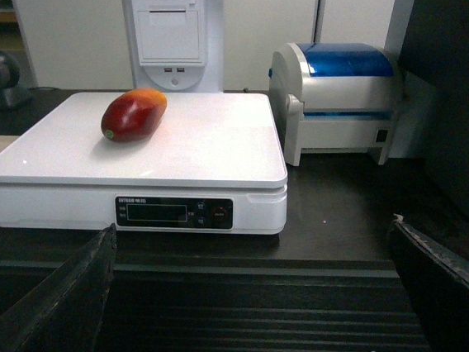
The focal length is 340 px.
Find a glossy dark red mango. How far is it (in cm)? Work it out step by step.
Location: (133, 115)
Edges: (103, 115), (163, 115)
Size in pixels = 163 - 103 = 60 px
Physical size ~ 7.7 cm
Distance = focal length * physical size / size in pixels = 340 * 7.7 / 60 = 43.6 cm
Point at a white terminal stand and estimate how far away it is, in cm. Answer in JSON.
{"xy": [171, 30], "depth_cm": 58.8}
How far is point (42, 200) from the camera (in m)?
0.382
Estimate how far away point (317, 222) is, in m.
0.431
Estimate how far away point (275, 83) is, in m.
0.631
